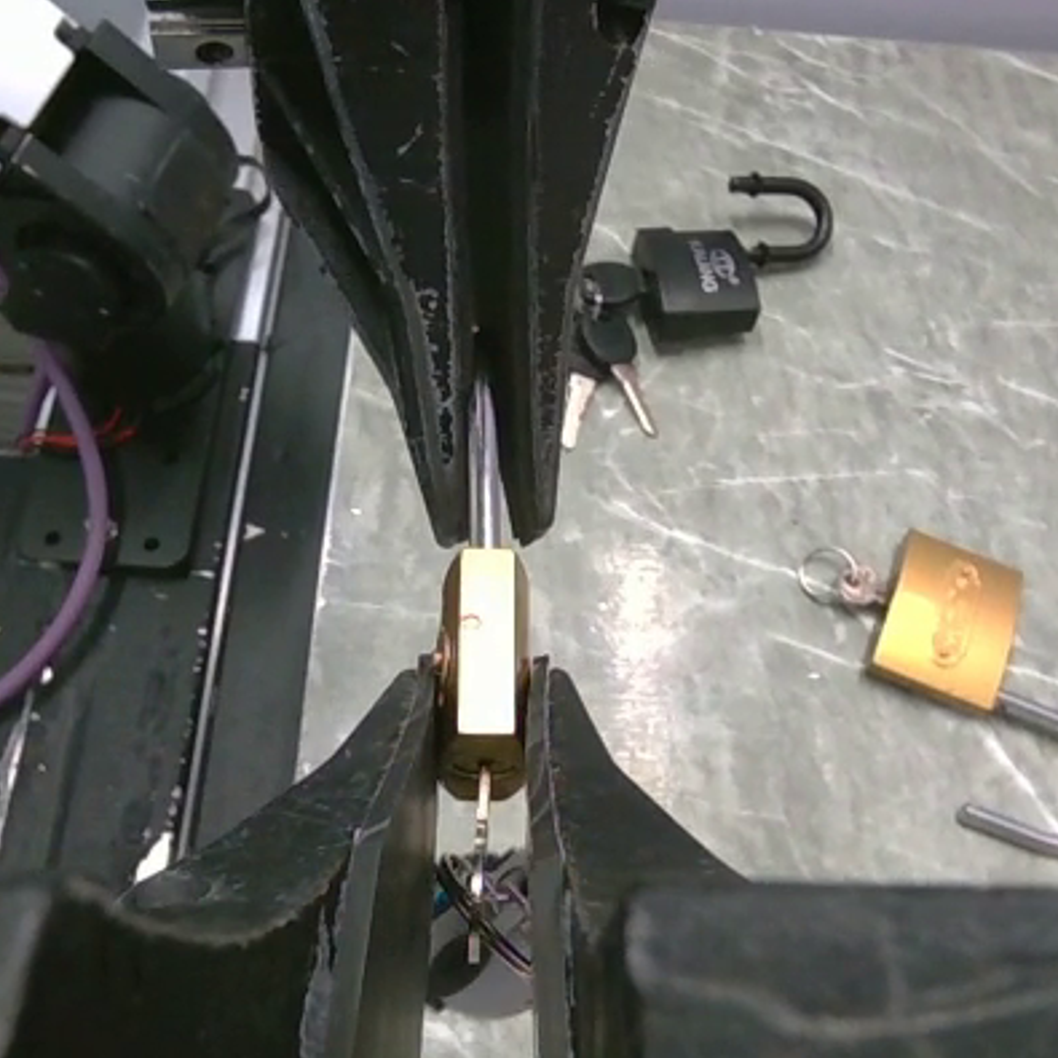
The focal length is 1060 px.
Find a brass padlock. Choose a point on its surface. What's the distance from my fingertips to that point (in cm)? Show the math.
Where the fingertips would meet: pixel (482, 695), depth ≈ 14.9 cm
Brass padlock: pixel (944, 638), depth ≈ 42.2 cm
Forward = object depth - fingertip depth = 42.2 - 14.9 = 27.3 cm
Right of the fingertips ≈ 17.5 cm
Down from the fingertips ≈ 1.1 cm
Straight-line distance = √(forward² + right² + down²) = √(27.3² + 17.5² + 1.1²) = 32.4 cm
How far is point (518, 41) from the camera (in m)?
0.132
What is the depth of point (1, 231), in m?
0.349
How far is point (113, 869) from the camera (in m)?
0.381
